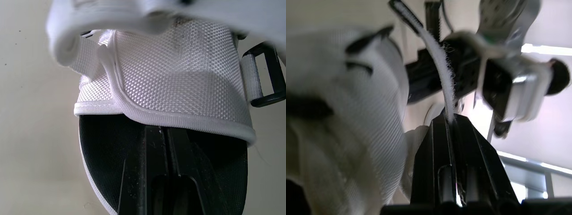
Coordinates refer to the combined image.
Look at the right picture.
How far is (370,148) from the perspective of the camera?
66 millimetres

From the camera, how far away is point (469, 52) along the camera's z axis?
5.72 inches

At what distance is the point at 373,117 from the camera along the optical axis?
6.7 cm

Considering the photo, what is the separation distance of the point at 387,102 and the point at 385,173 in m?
0.03

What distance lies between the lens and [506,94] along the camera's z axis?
116 mm

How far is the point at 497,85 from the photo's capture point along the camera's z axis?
12.7 cm

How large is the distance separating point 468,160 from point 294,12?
0.09 meters

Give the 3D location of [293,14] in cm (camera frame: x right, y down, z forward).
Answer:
(-5.3, -3.6, 6.7)

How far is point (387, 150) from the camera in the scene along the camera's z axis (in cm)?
7.0

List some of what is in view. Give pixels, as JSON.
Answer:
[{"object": "white hook-and-loop strap", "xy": [439, 58]}]

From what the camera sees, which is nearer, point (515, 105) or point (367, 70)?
point (367, 70)

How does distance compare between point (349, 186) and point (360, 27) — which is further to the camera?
point (360, 27)

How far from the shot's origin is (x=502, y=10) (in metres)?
0.16

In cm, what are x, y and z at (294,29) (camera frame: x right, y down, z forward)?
(-5.3, -3.1, 6.8)

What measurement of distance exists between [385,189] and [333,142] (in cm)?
2.9

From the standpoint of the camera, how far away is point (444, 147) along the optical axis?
0.07 m

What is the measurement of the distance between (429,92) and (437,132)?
79mm
